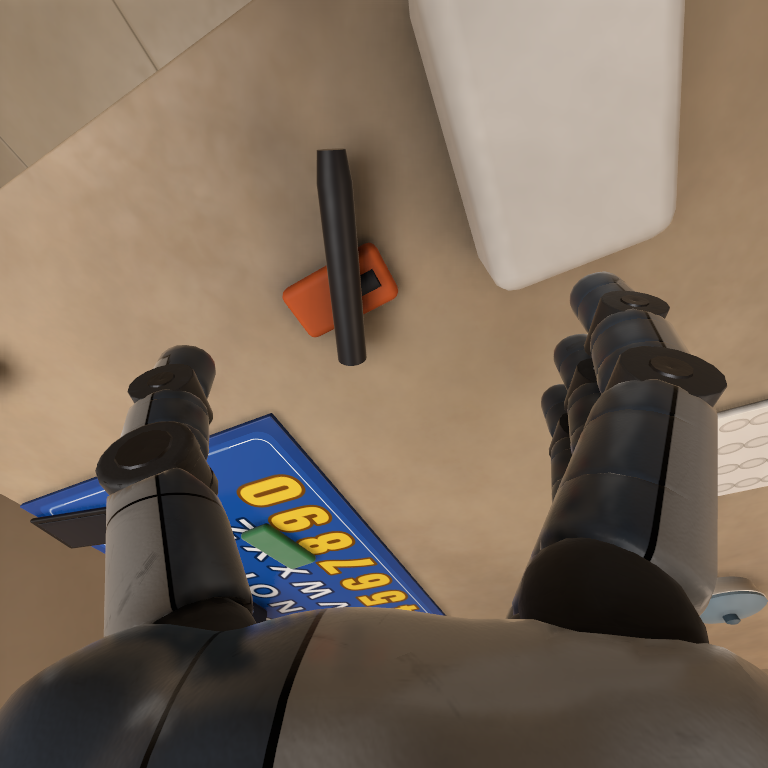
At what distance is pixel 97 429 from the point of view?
454 mm

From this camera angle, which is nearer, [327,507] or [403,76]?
[403,76]

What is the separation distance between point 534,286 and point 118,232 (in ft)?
1.24

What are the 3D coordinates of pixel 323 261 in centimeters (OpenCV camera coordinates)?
(-5.5, -11.2, 31.9)

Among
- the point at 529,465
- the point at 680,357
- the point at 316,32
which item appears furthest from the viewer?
the point at 529,465

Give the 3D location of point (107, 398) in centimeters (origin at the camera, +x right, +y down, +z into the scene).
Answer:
(-33.4, 1.8, 42.2)

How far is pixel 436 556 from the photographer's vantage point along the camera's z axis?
0.64m

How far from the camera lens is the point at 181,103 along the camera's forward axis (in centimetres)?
25.2

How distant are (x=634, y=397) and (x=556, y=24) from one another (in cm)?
21.0

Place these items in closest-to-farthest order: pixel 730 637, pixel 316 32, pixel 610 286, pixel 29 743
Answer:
pixel 29 743, pixel 610 286, pixel 316 32, pixel 730 637

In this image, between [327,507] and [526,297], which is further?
[327,507]

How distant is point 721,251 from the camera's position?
0.31 m

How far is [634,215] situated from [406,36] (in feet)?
0.62

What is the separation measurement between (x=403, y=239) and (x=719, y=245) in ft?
0.91

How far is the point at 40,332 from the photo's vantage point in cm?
36.8

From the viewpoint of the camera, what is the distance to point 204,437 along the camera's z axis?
4.03 inches

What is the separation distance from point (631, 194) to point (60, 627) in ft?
5.54

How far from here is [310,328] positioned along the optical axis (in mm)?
339

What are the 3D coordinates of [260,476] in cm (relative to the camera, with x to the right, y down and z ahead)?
(-17.5, 13.1, 49.6)

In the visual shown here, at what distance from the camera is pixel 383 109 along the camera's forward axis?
253 millimetres

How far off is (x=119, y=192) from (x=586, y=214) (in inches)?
14.00

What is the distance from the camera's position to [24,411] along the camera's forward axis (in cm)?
43.7

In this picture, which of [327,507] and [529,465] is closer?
[529,465]
